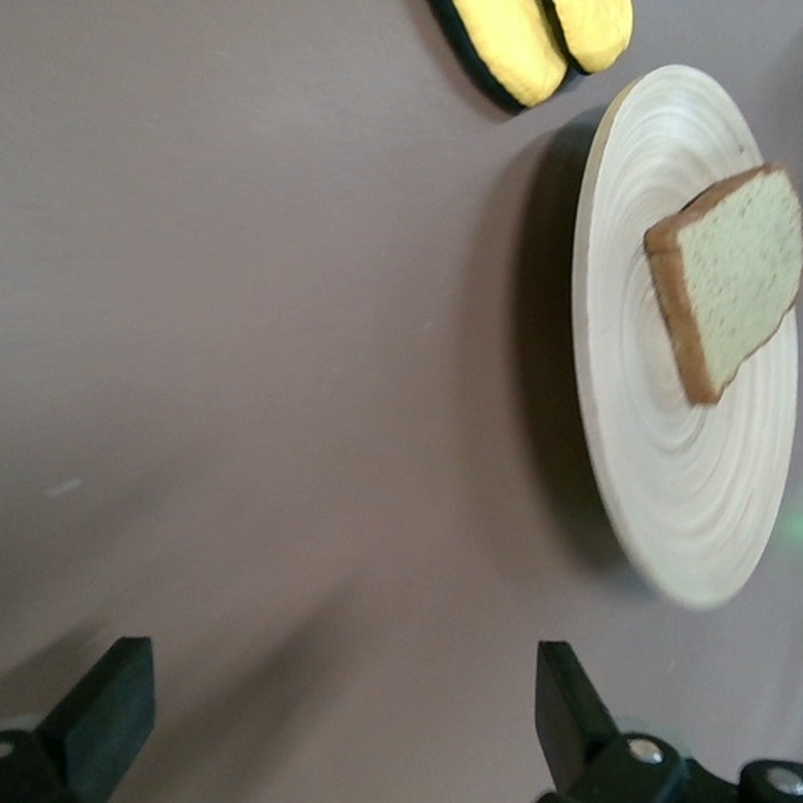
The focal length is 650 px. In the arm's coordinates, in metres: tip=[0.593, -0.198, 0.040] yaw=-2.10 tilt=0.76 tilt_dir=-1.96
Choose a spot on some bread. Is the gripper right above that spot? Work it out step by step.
Bread: at (726, 255)
Where the gripper would land: (253, 616)
Error right in the image ≈ 0.286 m
Error up in the image ≈ 0.147 m
Image right, in the arm's axes = (cos(yaw), sin(yaw)) = (cos(-2.10), sin(-2.10)) = (-0.505, -0.863)
Image up, in the arm's axes = (-sin(yaw), cos(yaw)) = (0.863, -0.505)
Move = error right × image right + error up × image up = 0.286 × (-0.505, -0.863) + 0.147 × (0.863, -0.505) = (-0.018, -0.321) m
Target = tip + move = (0.593, -0.198) + (-0.018, -0.321) = (0.575, -0.519) m
Distance to move = √((-0.018)² + (-0.321)²) = 0.322 m
Lined up (within 0.02 m)? 0.322 ≥ 0.02, so no
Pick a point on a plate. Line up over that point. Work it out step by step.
Plate: at (690, 477)
Where the gripper would land: (253, 616)
Error right in the image ≈ 0.277 m
Error up in the image ≈ 0.022 m
Image right, in the arm's axes = (cos(yaw), sin(yaw)) = (cos(-2.10), sin(-2.10)) = (-0.505, -0.863)
Image up, in the arm's axes = (-sin(yaw), cos(yaw)) = (0.863, -0.505)
Move = error right × image right + error up × image up = 0.277 × (-0.505, -0.863) + 0.022 × (0.863, -0.505) = (-0.121, -0.250) m
Target = tip + move = (0.593, -0.198) + (-0.121, -0.250) = (0.472, -0.448) m
Distance to move = √((-0.121)² + (-0.250)²) = 0.278 m
Lined up already (within 0.02 m)? 0.278 ≥ 0.02, so no
